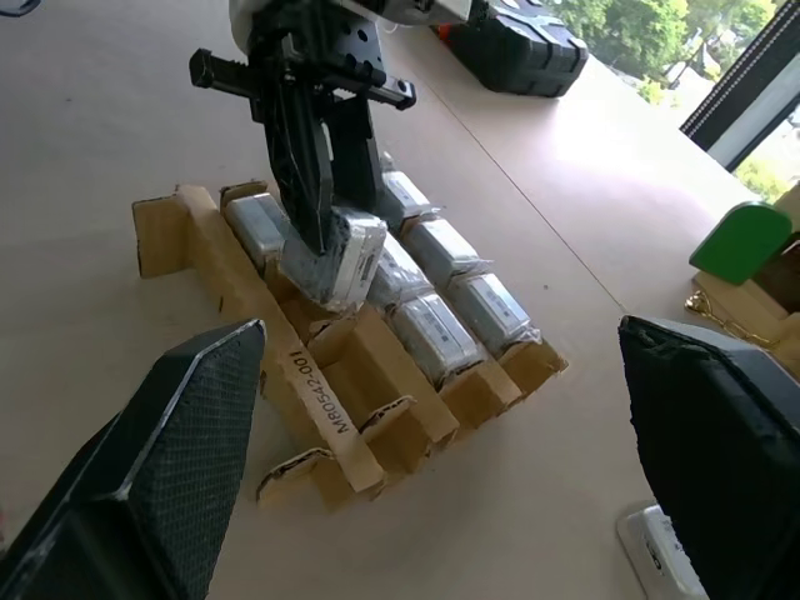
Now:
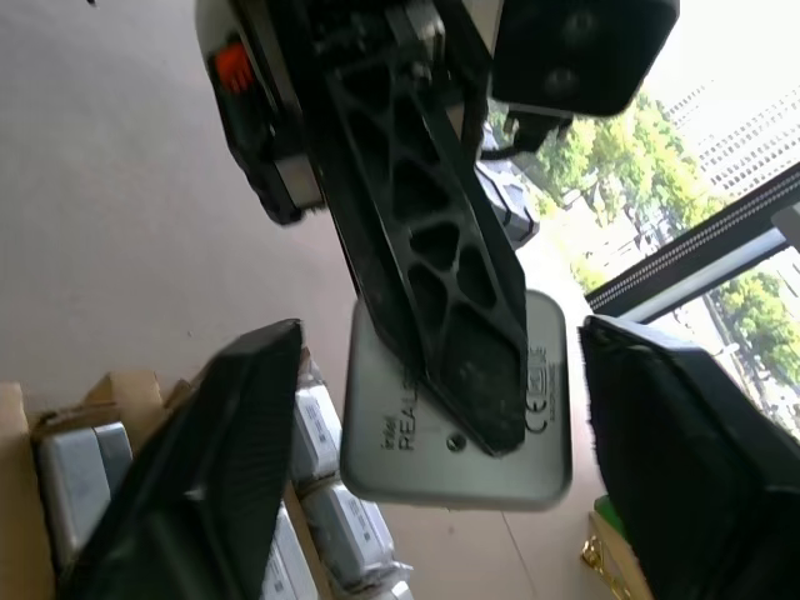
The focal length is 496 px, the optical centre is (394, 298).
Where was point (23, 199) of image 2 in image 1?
[169, 114]
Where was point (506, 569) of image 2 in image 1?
[606, 312]
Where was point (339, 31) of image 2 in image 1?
out of view
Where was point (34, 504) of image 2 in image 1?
[233, 237]
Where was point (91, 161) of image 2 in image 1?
[201, 86]
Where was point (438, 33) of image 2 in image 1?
out of view
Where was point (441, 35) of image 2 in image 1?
out of view
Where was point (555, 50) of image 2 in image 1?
out of view
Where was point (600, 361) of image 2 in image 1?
on the gripper
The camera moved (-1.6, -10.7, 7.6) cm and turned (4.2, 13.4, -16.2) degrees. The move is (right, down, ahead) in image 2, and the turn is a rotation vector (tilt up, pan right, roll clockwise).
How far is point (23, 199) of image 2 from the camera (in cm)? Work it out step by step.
Same point in image 1: (169, 114)
Lens distortion: small
Corrected for the turn = (169, 114) rotated by (-4.2, -13.4, 16.2) degrees = (87, 55)
Disparity in y = 55 - 199 = -144 px
Pixels from centre = 55 - 298 = -243 px
Depth = (focal length * move down - pixels from centre * move ahead) / disparity = (496 * (-10.7) - (-243) * 7.6) / (-144) = (-5307.2 - (-1846.8)) / (-144) = -3460.4 / (-144) = 24.0 cm
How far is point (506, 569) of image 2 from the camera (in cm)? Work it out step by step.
Same point in image 1: (606, 312)
Lens distortion: small
Corrected for the turn = (606, 312) rotated by (-4.2, -13.4, 16.2) degrees = (465, 386)
Disparity in y = 386 - 569 = -183 px
Pixels from centre = 386 - 298 = 88 px
Depth = (focal length * move down - pixels from centre * move ahead) / disparity = (496 * (-10.7) - 88 * 7.6) / (-183) = (-5307.2 - 668.8) / (-183) = -5976 / (-183) = 32.7 cm
